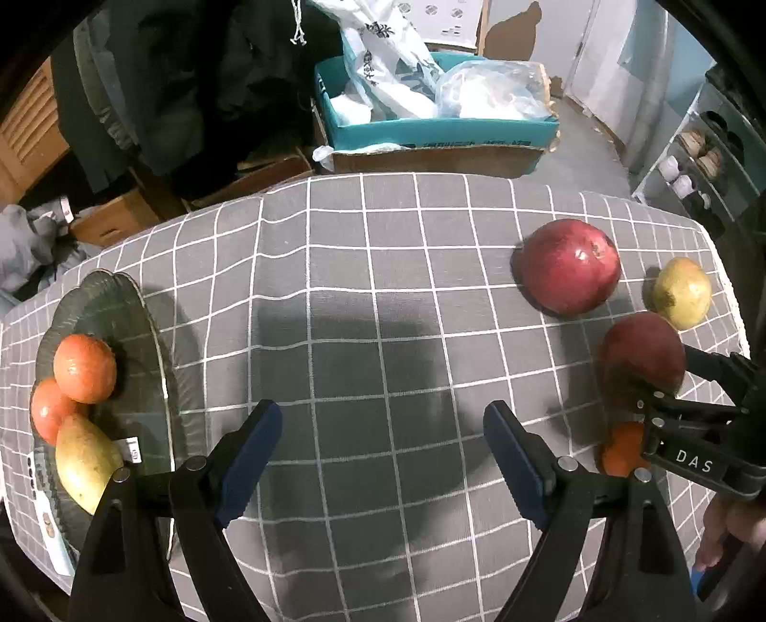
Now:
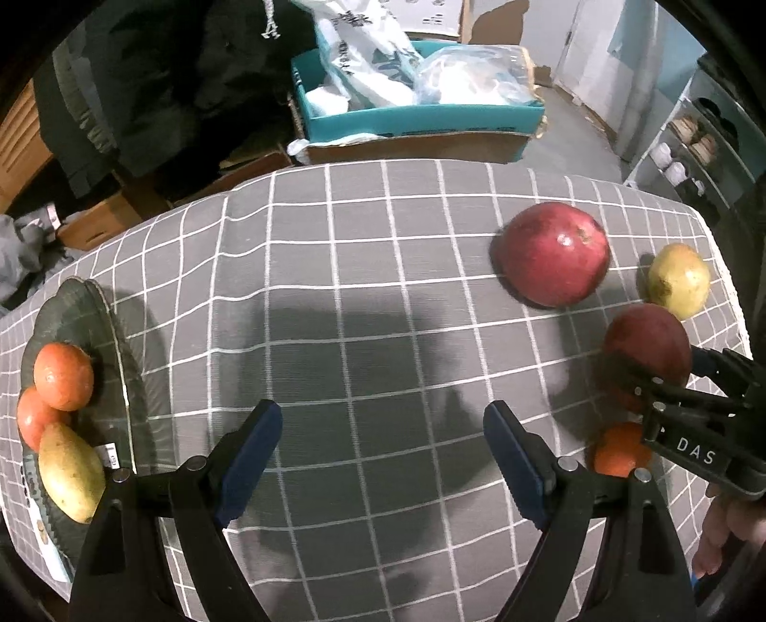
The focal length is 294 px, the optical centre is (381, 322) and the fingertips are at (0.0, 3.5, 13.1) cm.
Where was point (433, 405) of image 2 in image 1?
[458, 403]
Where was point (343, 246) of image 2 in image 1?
[377, 253]
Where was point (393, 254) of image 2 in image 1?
[424, 262]
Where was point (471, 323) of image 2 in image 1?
[494, 328]
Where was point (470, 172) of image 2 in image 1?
[494, 188]
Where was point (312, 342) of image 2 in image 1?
[352, 341]
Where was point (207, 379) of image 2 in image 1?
[247, 374]
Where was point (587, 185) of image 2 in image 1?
[599, 201]
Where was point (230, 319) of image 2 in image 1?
[269, 318]
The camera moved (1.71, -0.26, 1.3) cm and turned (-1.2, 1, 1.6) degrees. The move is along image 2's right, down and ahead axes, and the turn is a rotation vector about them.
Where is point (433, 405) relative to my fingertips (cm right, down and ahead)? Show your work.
In image 1: (458, 403)
Lens distortion: too large to triangulate
Depth by eye ~ 15.7 cm
Right of the camera ~ 2.9 cm
Down from the camera ~ 4.6 cm
From the fingertips = (right, down, depth) - fingertips = (2.9, 4.6, 15.7) - (0.0, 3.5, 13.1) = (2.9, 1.1, 2.6) cm
Between the fingers? no
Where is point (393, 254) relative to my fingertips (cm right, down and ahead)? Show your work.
In image 1: (424, 262)
Lens distortion: small
Without the rotation = (424, 262) rotated by (1.2, -1, -1.6) degrees = (417, 255)
Shift in x = 417 - 393 = 24 px
Pixels from centre = 417 - 381 = 36 px
Depth = (focal length * move right - pixels from centre * move ahead) / shift = (294 * 1.71 - 36 * 1.3) / 24 = (502.74 - 46.8) / 24 = 455.94 / 24 = 19.0 cm
Right of the camera = (x - centre x) * depth / focal length = (393 - 381) * 19.0 / 294 = 0.8 cm
Down from the camera = (y - centre y) * depth / focal length = (254 - 322) * 19.0 / 294 = -4.4 cm
From the fingertips = (right, down, depth) - fingertips = (0.8, -4.4, 19.0) - (0.0, 3.5, 13.1) = (0.8, -7.9, 5.9) cm
Between the fingers? no
